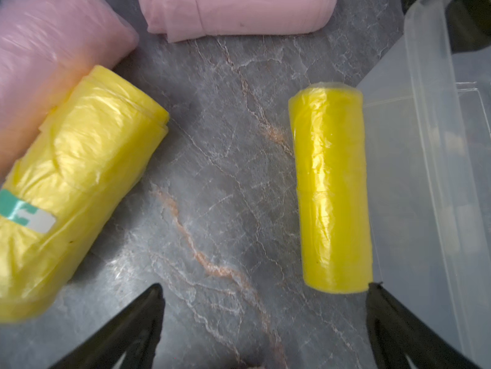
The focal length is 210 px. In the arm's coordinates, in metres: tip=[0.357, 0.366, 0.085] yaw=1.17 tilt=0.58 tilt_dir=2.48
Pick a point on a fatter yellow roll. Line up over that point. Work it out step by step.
Fatter yellow roll: pixel (62, 191)
Going straight down, the gripper lands at: (248, 257)
Error right in the image: about -0.104 m
Error up in the image: about 0.046 m
Image right, in the arm's axes = (cos(yaw), sin(yaw)) = (cos(1.17), sin(1.17)) = (0.390, 0.921)
Image up, in the arm's axes = (-sin(yaw), cos(yaw)) = (-0.921, 0.390)
Move = error right * image right + error up * image up = -0.104 * (0.390, 0.921) + 0.046 * (-0.921, 0.390) = (-0.083, -0.078) m
Target = tip + move = (0.357, 0.366) + (-0.083, -0.078) = (0.274, 0.288) m
Distance to move = sqrt((-0.083)^2 + (-0.078)^2) = 0.114 m
Lined up already (within 0.02 m)? 0.114 >= 0.02, so no
